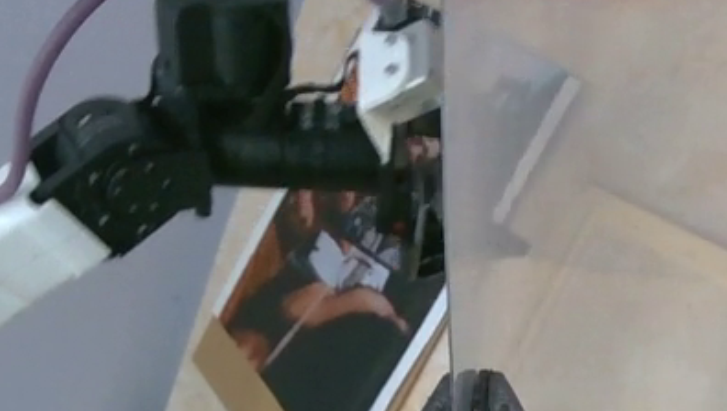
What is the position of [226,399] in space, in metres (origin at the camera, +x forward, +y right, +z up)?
(0.842, -0.139, -0.202)

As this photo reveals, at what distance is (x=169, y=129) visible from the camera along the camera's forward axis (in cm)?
48.1

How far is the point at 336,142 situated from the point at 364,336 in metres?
0.273

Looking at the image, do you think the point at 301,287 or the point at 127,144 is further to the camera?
the point at 301,287

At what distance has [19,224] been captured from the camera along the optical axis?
44.4 centimetres

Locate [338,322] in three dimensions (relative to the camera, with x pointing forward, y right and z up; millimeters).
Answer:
(744, -21, -109)

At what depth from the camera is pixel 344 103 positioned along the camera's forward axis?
0.501m

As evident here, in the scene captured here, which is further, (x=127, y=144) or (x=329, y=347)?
(x=329, y=347)

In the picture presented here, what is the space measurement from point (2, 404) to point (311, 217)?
1.266 ft

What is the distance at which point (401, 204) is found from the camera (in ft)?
1.599

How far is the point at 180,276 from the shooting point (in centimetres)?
97.0

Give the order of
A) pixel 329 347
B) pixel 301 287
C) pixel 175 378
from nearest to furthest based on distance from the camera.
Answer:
pixel 329 347 → pixel 301 287 → pixel 175 378

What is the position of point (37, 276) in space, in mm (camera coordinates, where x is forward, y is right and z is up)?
(461, -173, -40)

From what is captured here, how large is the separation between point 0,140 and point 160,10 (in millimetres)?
459

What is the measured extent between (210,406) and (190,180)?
0.453 m

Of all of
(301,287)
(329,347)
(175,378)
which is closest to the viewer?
(329,347)

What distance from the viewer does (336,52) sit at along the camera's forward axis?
87.6 centimetres

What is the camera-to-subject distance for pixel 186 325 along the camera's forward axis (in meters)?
0.983

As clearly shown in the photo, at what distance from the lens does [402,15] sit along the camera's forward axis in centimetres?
43.1

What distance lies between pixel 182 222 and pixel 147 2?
0.244 m

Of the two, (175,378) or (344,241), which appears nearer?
(344,241)

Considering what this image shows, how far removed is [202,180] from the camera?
0.482 m

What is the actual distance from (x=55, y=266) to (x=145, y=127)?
90mm
